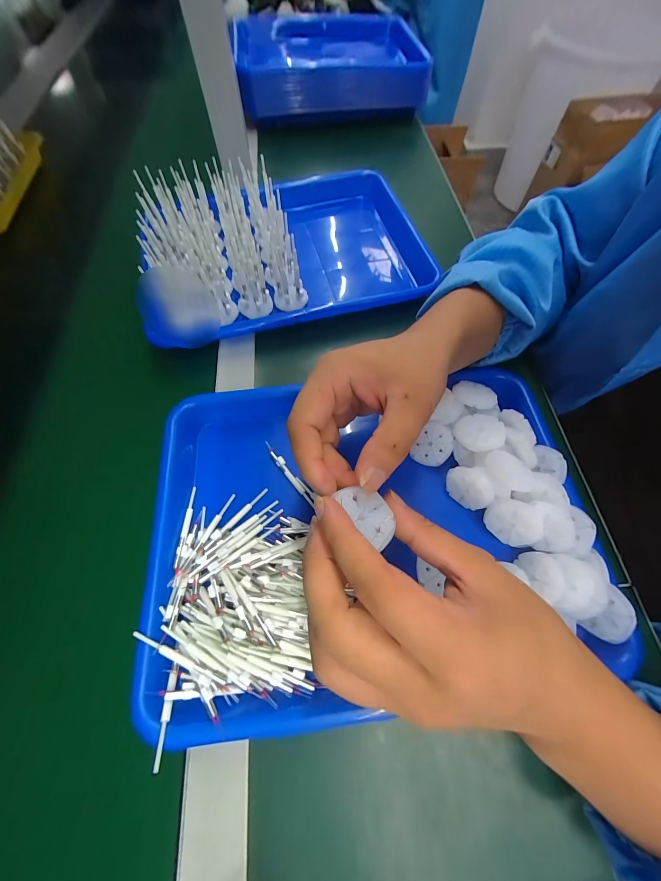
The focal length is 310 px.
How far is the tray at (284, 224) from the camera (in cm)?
37.6
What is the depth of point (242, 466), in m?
0.224
